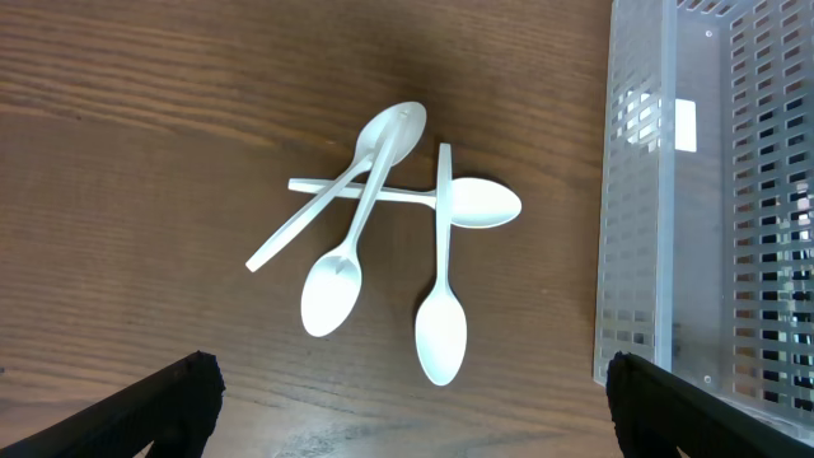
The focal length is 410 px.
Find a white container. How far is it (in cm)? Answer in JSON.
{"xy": [705, 290], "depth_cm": 31.8}
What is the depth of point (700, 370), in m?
0.31
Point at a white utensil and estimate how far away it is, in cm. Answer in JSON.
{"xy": [369, 144], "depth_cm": 30.1}
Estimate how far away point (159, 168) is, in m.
0.29
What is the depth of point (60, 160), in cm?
28.7
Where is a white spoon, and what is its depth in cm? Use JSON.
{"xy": [439, 318], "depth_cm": 28.5}
